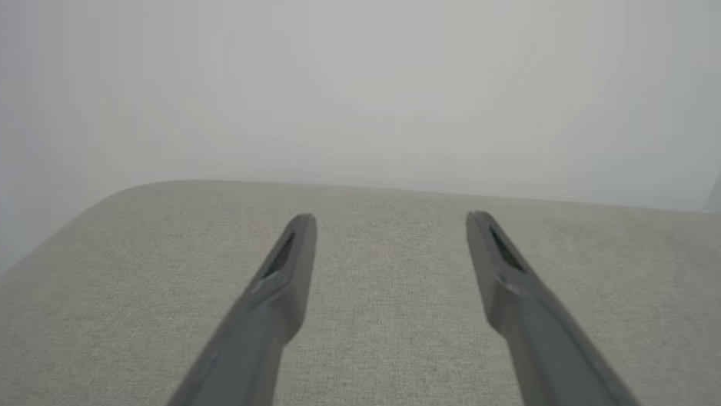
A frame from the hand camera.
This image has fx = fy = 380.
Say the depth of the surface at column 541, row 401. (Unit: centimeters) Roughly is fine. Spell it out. Six centimetres.
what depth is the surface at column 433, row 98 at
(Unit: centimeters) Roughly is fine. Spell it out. Sixty centimetres.
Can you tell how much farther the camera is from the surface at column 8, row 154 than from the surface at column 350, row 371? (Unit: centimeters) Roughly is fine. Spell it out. Forty centimetres.
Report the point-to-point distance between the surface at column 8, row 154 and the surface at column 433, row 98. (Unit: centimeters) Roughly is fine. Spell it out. Seventy-two centimetres.
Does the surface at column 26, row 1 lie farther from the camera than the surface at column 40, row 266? Yes.
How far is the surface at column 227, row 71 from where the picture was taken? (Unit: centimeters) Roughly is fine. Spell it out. Fifty-eight centimetres.
